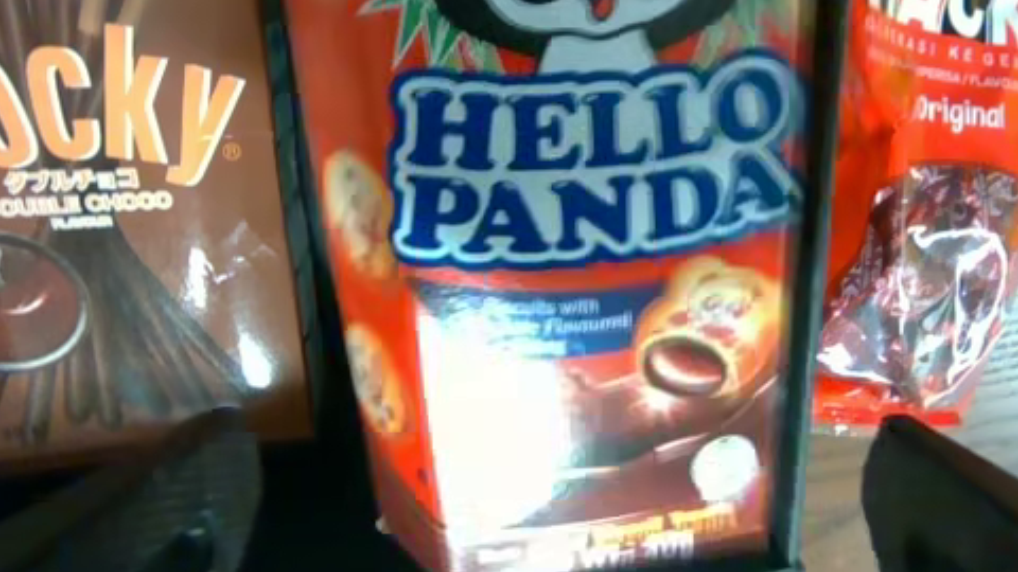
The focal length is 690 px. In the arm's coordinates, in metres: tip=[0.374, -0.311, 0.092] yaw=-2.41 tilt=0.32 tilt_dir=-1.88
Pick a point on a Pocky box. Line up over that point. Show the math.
Pocky box: at (64, 140)
Going straight down, the gripper lands at: (529, 402)
Offset right in the picture ≈ -0.078 m
Offset up in the picture ≈ 0.033 m
Picture right, in the arm's axes = (cos(yaw), sin(yaw)) = (cos(-2.41), sin(-2.41)) = (-0.744, -0.668)
Picture up, in the arm's axes = (-sin(yaw), cos(yaw)) = (0.668, -0.744)
Move = offset right · picture right + offset up · picture up = -0.078 · (-0.744, -0.668) + 0.033 · (0.668, -0.744) = (0.080, 0.028) m
Target = tip + move = (0.374, -0.311) + (0.080, 0.028) = (0.454, -0.283) m
Length of the move = √(0.080² + 0.028²) = 0.085 m
Lined up before moving (within 0.02 m)? 0.085 ≥ 0.02, so no
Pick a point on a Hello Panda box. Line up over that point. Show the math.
Hello Panda box: at (594, 183)
Going straight down, the gripper lands at: (529, 402)
Offset right in the picture ≈ 0.008 m
Offset up in the picture ≈ 0.036 m
Picture right, in the arm's axes = (cos(yaw), sin(yaw)) = (cos(-2.41), sin(-2.41)) = (-0.744, -0.668)
Picture up, in the arm's axes = (-sin(yaw), cos(yaw)) = (0.668, -0.744)
Move = offset right · picture right + offset up · picture up = 0.008 · (-0.744, -0.668) + 0.036 · (0.668, -0.744) = (0.018, -0.032) m
Target = tip + move = (0.374, -0.311) + (0.018, -0.032) = (0.392, -0.343) m
Length of the move = √(0.018² + (-0.032)²) = 0.037 m
Lined up before moving (within 0.02 m)? 0.037 ≥ 0.02, so no
